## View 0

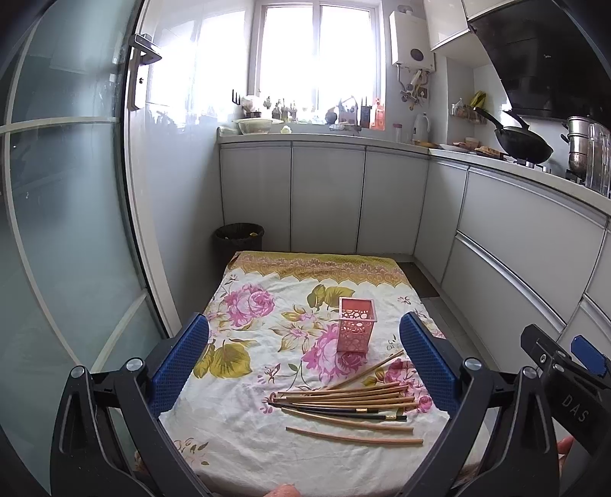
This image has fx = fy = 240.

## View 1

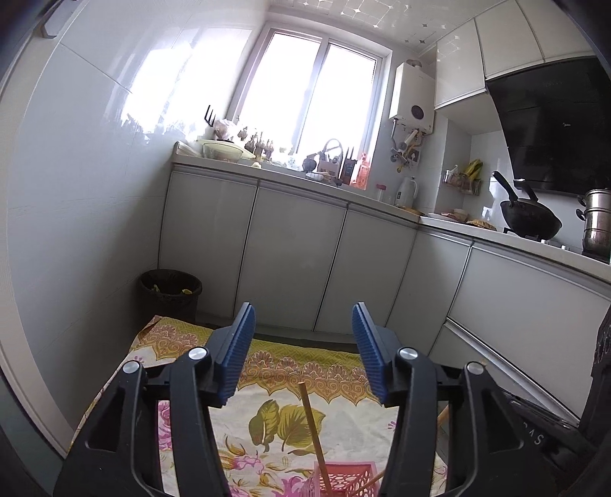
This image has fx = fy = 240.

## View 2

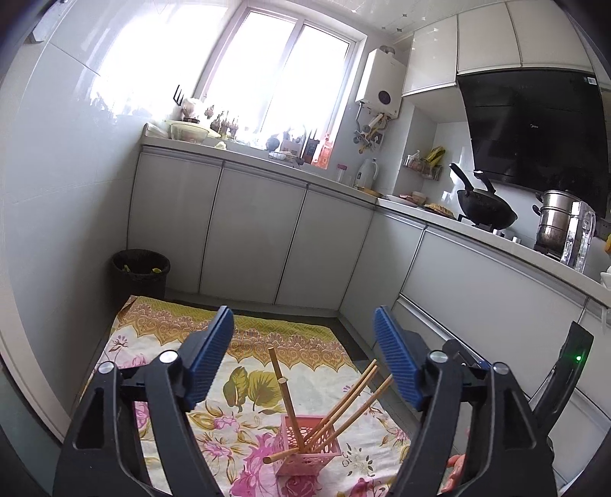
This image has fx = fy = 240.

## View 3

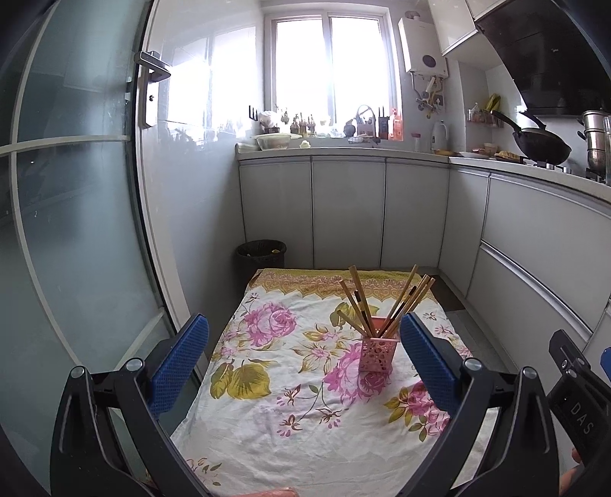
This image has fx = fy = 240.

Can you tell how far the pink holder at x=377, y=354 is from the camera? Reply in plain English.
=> Seen from the camera, the pink holder at x=377, y=354 lies at a depth of 0.426m.
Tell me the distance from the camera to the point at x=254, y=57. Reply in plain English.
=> The point at x=254, y=57 lies at roughly 1.312m from the camera.
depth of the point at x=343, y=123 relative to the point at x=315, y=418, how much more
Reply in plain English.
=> The camera's distance to the point at x=343, y=123 is greater than its distance to the point at x=315, y=418 by 1.342m.
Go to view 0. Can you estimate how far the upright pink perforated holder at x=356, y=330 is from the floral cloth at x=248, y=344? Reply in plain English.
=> From the floral cloth at x=248, y=344 to the upright pink perforated holder at x=356, y=330 it is 0.243m.
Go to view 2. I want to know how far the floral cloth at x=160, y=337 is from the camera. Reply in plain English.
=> The camera sees the floral cloth at x=160, y=337 at a depth of 0.444m.
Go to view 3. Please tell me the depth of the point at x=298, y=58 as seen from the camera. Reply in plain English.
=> The depth of the point at x=298, y=58 is 1.521m.
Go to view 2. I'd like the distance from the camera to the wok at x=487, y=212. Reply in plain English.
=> The z-distance from the camera to the wok at x=487, y=212 is 0.787m.
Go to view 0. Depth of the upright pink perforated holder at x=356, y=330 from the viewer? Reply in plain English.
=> The upright pink perforated holder at x=356, y=330 is at a depth of 0.463m.
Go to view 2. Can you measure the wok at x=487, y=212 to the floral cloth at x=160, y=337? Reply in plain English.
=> Straight-line distance, the wok at x=487, y=212 to the floral cloth at x=160, y=337: 1.228m.
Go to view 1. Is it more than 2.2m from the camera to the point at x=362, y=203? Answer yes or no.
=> no
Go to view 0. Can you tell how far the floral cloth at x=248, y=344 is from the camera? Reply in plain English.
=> The camera sees the floral cloth at x=248, y=344 at a depth of 0.497m.
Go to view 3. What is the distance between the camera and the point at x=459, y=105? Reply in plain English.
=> The estimated depth of the point at x=459, y=105 from the camera is 1.194m.
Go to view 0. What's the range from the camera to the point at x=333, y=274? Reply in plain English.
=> Relative to the camera, the point at x=333, y=274 sits at a depth of 0.786m.
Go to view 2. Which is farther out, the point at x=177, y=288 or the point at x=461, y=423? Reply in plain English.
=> From the camera's viewpoint, the farther of the point at x=177, y=288 and the point at x=461, y=423 is the point at x=177, y=288.
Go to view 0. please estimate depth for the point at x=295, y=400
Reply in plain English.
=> As far as I can tell, the point at x=295, y=400 is 0.371m from the camera.
